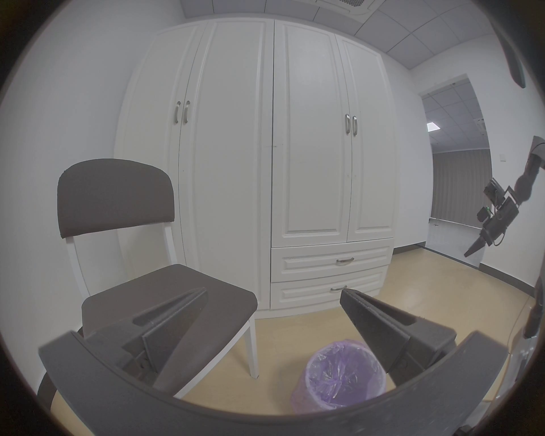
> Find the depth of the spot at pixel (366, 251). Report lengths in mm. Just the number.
742
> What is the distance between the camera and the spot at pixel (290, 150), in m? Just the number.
0.598
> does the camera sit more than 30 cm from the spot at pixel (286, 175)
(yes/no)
Yes.
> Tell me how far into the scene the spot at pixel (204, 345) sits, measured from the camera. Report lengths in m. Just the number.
0.188
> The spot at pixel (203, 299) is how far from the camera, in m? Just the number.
0.086
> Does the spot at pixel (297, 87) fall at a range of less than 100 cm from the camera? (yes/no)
Yes.
